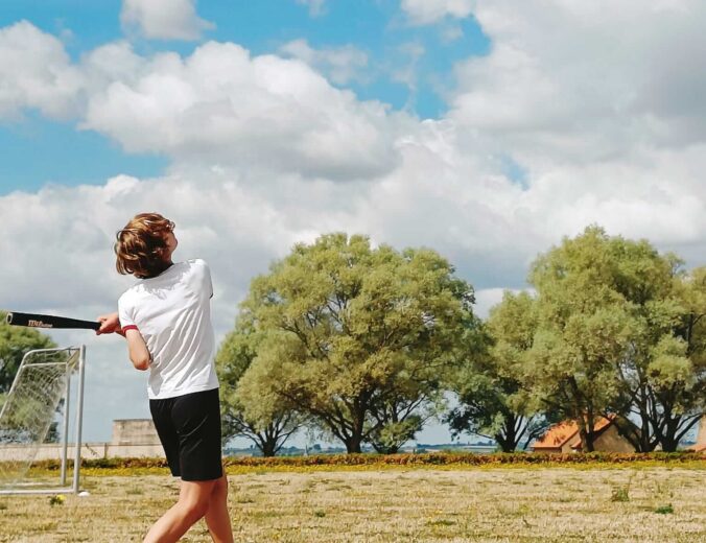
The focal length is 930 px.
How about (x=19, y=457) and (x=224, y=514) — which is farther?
(x=19, y=457)

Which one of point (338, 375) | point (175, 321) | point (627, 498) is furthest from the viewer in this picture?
point (338, 375)

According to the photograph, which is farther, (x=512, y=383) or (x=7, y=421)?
(x=512, y=383)

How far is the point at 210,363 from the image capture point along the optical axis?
16.6ft

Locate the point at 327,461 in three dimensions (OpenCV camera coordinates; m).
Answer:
(-1.00, 7.42, 36.25)

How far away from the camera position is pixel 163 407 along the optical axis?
16.4ft

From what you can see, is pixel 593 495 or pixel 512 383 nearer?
pixel 593 495

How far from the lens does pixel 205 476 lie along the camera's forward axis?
196 inches

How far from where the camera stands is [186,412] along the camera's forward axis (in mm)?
4910

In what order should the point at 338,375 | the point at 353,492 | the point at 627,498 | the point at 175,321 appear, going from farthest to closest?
the point at 338,375 > the point at 353,492 > the point at 627,498 > the point at 175,321

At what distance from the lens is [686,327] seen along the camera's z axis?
170 feet

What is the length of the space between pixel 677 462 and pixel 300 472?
14.9 metres

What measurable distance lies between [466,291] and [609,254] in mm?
8576

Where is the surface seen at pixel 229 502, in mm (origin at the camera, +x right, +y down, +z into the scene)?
(-1788, 3343, 13391)

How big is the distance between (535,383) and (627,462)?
47.8 ft

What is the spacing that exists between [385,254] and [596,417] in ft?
54.4

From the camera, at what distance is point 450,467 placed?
32531 millimetres

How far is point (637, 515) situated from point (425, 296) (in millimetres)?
38535

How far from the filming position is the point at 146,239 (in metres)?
5.06

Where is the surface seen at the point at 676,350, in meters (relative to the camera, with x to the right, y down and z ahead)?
(16.68, 4.07, 47.81)

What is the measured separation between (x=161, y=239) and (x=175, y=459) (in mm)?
1214

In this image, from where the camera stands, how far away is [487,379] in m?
55.6

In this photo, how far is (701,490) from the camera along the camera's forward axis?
16.2 metres
